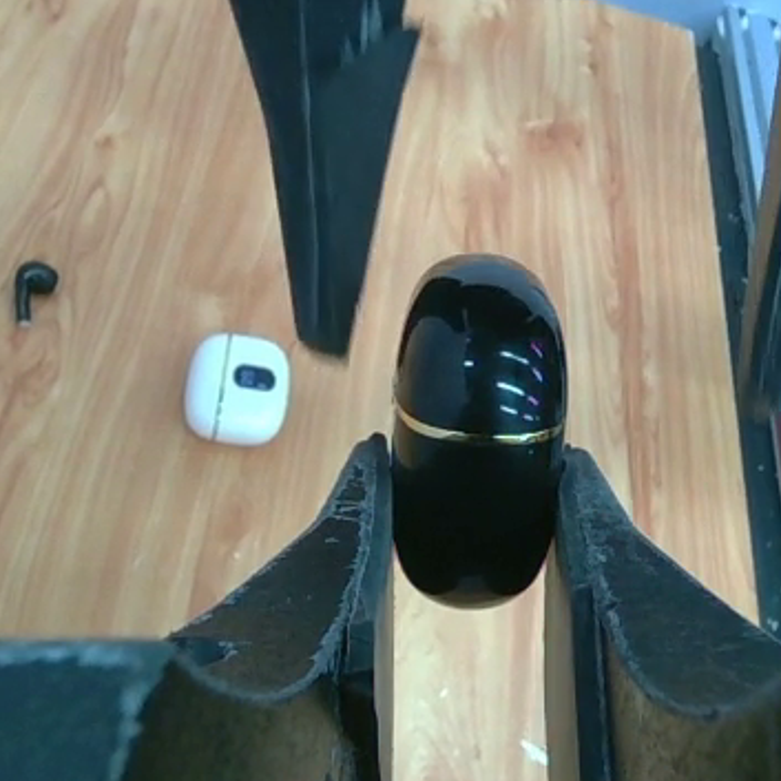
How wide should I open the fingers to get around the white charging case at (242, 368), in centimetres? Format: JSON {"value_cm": 4.6}
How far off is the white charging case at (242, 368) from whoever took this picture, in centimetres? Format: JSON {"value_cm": 43.5}
